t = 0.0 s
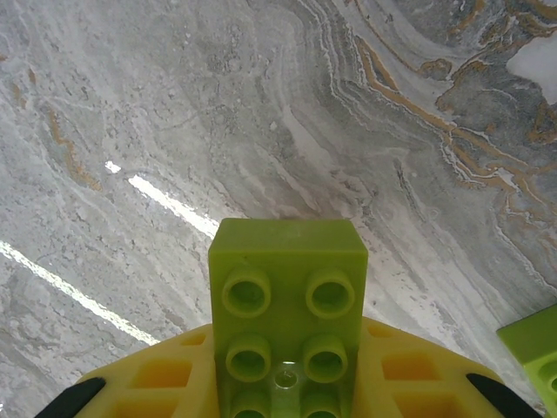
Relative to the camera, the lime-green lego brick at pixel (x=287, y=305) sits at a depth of 2.7 inches.
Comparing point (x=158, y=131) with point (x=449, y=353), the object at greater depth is point (x=158, y=131).
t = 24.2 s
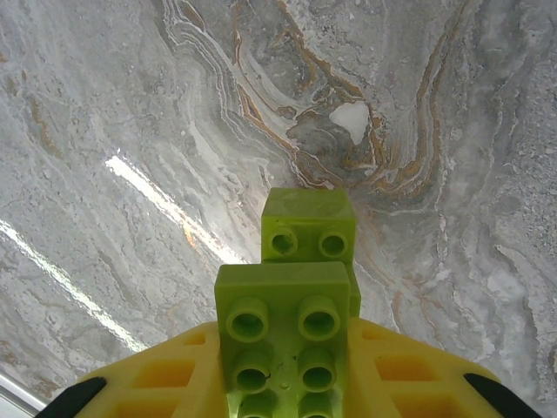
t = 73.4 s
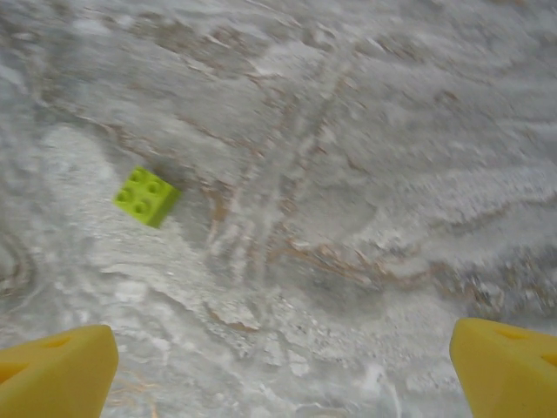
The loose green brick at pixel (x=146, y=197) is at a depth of 9.0 inches.
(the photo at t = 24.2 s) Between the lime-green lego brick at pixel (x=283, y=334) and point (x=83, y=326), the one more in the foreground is the lime-green lego brick at pixel (x=283, y=334).
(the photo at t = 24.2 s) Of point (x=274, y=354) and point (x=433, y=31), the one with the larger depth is point (x=433, y=31).
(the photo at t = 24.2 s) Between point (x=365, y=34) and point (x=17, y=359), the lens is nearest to point (x=365, y=34).
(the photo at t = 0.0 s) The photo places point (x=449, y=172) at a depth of 4.7 inches.
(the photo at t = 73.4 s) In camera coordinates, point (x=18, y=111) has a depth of 11.0 inches.
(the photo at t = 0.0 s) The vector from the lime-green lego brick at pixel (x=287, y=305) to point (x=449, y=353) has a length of 1.4 inches.
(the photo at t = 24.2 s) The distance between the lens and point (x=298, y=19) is 6.4 inches.
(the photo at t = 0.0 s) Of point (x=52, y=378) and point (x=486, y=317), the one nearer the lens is point (x=486, y=317).
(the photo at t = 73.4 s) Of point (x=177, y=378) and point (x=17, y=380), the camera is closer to point (x=17, y=380).
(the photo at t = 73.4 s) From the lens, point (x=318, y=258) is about 8.9 inches away.
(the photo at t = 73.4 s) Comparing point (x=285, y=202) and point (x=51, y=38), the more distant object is point (x=51, y=38).
